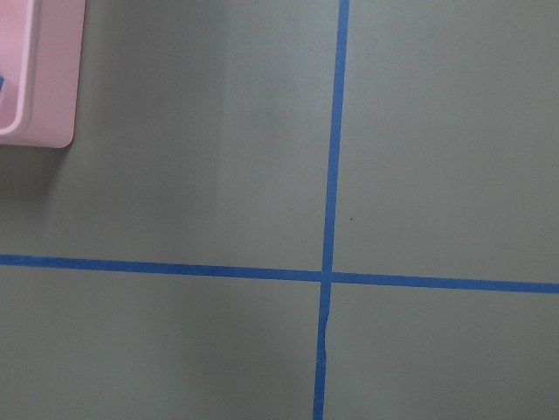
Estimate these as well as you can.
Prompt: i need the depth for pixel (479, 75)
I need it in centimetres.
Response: The depth is 40.6cm.

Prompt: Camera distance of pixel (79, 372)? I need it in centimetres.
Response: Pixel (79, 372) sits about 37.0cm away.

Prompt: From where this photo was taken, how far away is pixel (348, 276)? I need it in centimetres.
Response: Maybe 39.0cm.

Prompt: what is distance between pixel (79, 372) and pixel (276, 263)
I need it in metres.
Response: Around 0.205m.

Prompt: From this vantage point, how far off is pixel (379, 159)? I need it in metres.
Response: It's 0.396m away.

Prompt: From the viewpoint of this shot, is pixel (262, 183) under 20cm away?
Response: no

